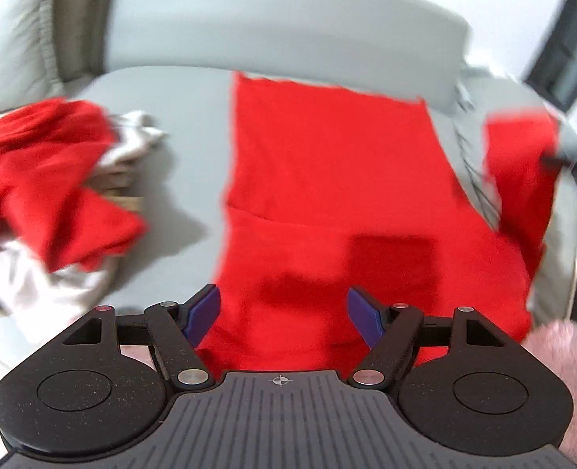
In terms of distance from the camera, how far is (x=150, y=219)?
0.990 ft

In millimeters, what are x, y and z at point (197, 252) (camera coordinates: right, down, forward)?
(-90, 19, 287)

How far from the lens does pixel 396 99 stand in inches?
21.92

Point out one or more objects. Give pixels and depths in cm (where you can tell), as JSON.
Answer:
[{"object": "red garment", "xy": [329, 179], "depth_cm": 39.0}, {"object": "grey sofa seat", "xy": [194, 103], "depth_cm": 46.2}, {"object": "pink fluffy fabric", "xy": [561, 354]}]

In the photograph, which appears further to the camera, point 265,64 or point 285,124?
point 265,64

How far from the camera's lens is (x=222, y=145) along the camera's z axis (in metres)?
0.406

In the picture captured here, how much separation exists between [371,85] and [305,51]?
6.50 inches

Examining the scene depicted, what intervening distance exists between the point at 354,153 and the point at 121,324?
0.411 metres

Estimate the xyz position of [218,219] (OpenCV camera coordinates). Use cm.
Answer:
(-7.7, -1.6, 32.0)

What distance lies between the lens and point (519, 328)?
10.28 inches

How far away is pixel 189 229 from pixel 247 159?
134mm

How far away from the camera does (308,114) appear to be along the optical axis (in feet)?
1.559

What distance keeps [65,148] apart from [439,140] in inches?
23.91

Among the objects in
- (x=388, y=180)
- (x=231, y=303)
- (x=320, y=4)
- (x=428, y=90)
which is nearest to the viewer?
(x=231, y=303)

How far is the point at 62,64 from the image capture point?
445mm

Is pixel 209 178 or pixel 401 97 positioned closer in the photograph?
pixel 209 178

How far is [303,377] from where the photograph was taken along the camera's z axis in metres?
0.062

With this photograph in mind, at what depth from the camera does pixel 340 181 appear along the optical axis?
392 millimetres
